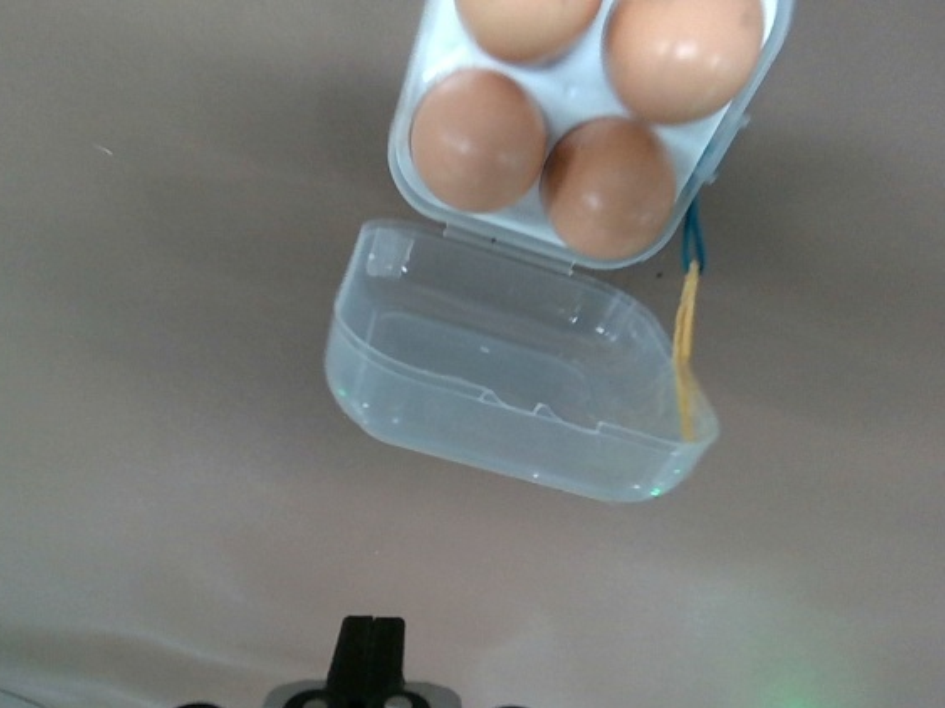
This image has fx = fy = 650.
Input: the egg seen at (x=475, y=141) how wide
Reply in plain English.
Output: It measures about 4 cm.
Input: Distance of the egg seen at (x=475, y=141) from the lens? Reply in plain English.
Output: Approximately 20 cm.
